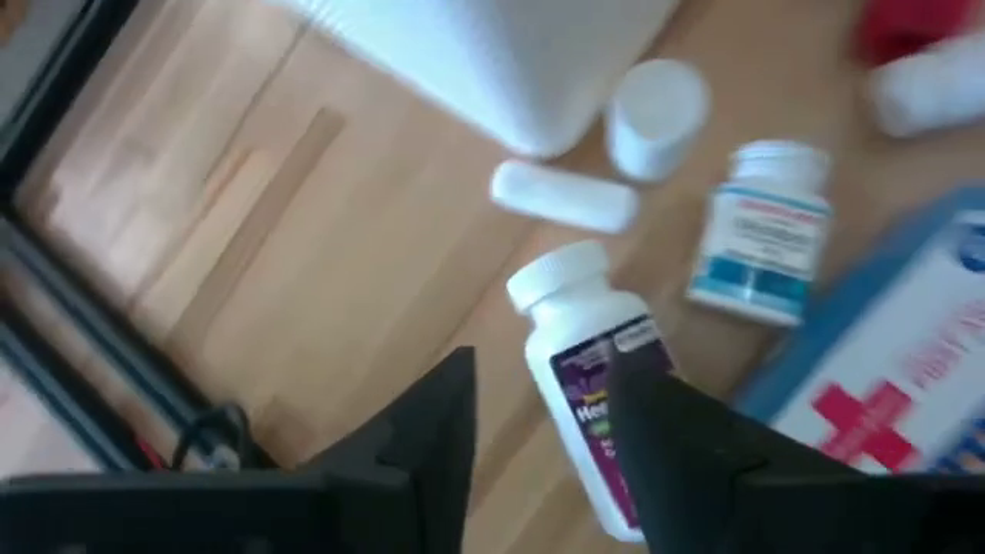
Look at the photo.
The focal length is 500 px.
Viewing this photo on a small screen that starts at the top and scrolls down, which of the purple-labelled pill bottle seen at <593, 383> or the blue-labelled bottle seen at <757, 231> comes into view last?
=> the purple-labelled pill bottle
Moving sideways, through which edge could the blue-labelled bottle seen at <757, 231> leave the frame after the shorter trip: left or right?
=> right
When a scanner sweeps this picture from top to bottom, does it reach the blue-labelled bottle seen at <757, 231> later than the purple-labelled pill bottle seen at <593, 383>?
=> no
Pushing the blue-labelled bottle seen at <757, 231> from its left side in the image, would it travel toward the edge or the middle of the photo?
=> the edge
